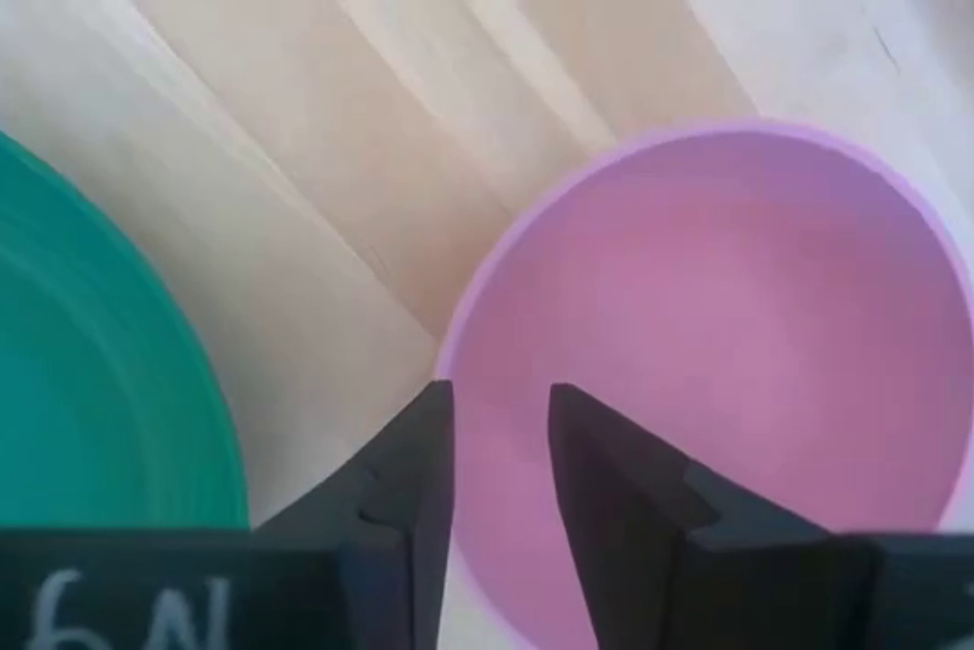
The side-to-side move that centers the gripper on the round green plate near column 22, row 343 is 0.143 metres to the left.
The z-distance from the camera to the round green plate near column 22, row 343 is 0.177 metres.
